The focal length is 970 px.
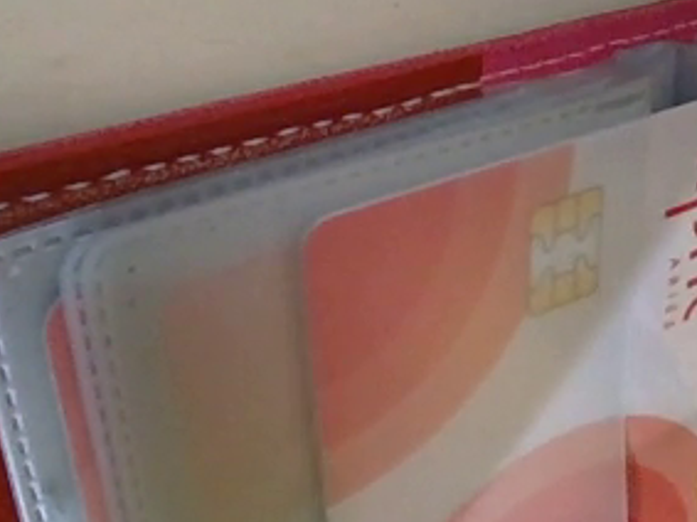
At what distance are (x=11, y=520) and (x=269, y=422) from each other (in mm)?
22

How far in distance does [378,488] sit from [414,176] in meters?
0.029

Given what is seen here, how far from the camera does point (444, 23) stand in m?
0.086

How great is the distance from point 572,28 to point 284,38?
3.0cm

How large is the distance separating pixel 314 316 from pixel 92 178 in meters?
0.021

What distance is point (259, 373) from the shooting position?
0.259ft

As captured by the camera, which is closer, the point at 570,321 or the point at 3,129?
the point at 3,129

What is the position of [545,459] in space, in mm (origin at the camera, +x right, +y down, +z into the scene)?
(20, 21, 101)

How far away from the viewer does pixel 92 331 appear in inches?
2.76

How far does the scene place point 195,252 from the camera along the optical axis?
73mm

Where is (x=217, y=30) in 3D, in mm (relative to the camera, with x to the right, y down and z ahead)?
(-10, -18, 74)

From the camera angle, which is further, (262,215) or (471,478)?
(471,478)

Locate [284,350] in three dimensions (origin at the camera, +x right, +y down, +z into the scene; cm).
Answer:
(-0.5, 0.7, 8.0)

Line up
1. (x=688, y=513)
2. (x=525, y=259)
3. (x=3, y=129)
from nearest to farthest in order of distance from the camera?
1. (x=3, y=129)
2. (x=525, y=259)
3. (x=688, y=513)

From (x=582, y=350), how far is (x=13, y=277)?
57 millimetres

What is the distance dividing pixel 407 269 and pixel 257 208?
0.61 inches

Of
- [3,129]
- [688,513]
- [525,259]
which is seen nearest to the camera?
[3,129]

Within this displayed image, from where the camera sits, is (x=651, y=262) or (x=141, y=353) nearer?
(x=141, y=353)

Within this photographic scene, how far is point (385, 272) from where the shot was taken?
3.23 inches

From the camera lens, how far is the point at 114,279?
0.230ft

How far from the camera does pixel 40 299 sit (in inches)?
2.68

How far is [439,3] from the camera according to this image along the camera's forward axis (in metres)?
0.085

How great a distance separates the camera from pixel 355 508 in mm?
89
